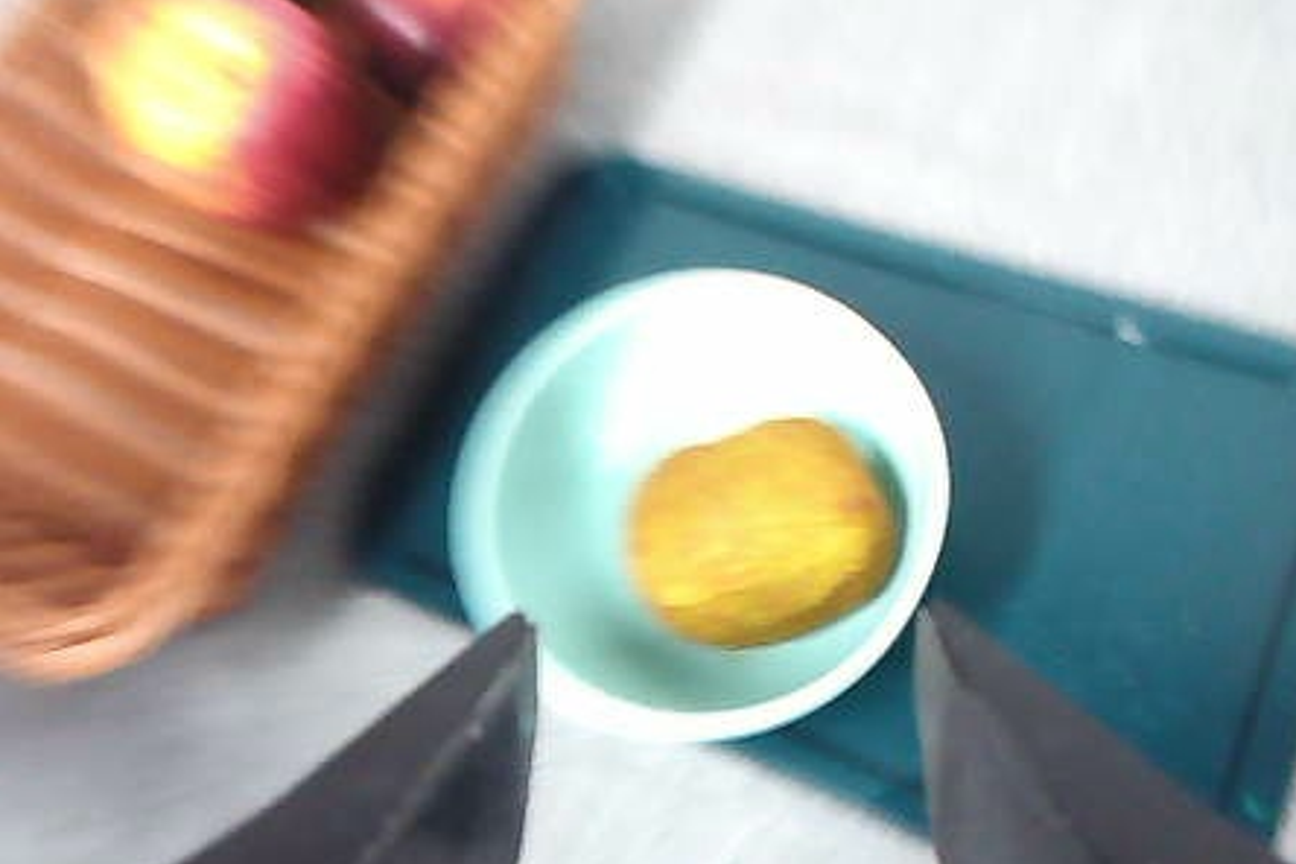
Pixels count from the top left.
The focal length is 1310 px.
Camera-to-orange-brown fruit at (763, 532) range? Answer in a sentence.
The depth is 32.9 cm.
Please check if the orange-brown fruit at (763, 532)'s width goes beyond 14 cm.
No
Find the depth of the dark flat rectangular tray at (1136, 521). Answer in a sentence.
That's 35.8 cm.
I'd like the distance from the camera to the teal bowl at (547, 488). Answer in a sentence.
I'd estimate 35.7 cm.
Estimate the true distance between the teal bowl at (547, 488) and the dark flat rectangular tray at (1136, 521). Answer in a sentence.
My estimate is 16.0 cm.
